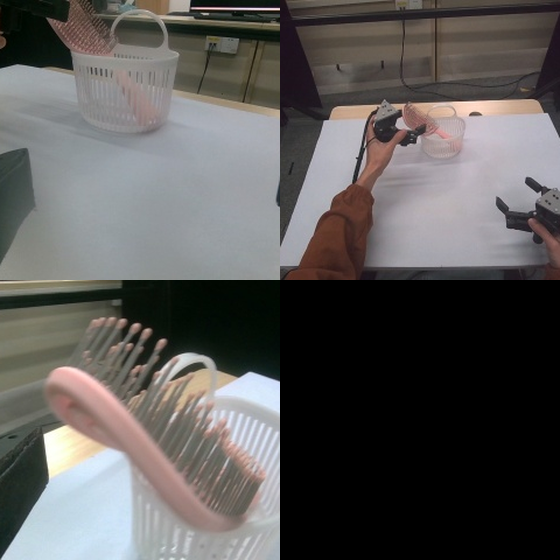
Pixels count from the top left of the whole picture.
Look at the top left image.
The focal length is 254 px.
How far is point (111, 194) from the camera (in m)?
0.224
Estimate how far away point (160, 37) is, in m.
1.520
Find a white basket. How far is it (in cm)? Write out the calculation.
Pixel: (124, 92)
Edges: (76, 80), (176, 65)
Size in the image = √((176 - 76)² + (80 - 65)²) = 101 px
Physical size ≈ 12.6 cm
Depth = focal length × physical size / size in the image = 254 × 12.6 / 101 = 31.7 cm
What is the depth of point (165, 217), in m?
0.201
